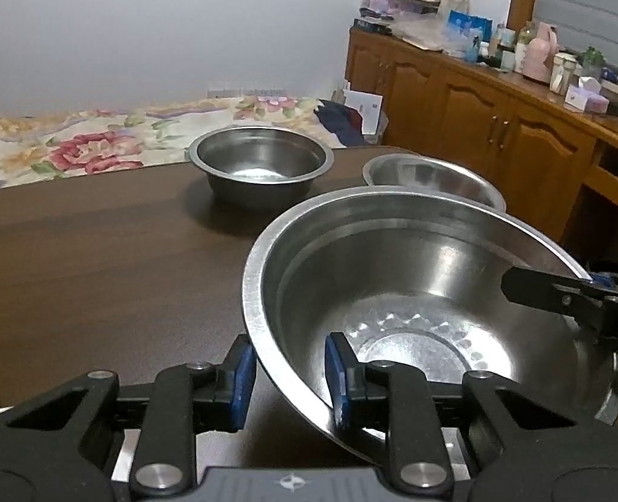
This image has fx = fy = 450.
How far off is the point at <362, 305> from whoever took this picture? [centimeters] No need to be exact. 23
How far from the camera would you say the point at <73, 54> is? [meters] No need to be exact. 1.64
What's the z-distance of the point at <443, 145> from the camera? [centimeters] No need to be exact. 167
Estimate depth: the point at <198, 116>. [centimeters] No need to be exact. 131
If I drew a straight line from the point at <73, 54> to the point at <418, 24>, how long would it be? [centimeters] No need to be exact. 153
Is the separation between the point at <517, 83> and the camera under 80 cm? nope
